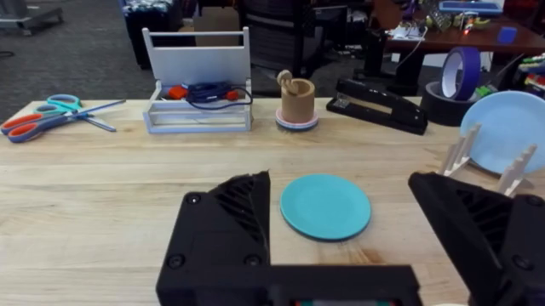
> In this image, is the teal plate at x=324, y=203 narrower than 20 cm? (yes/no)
yes
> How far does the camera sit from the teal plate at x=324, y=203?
0.403 m
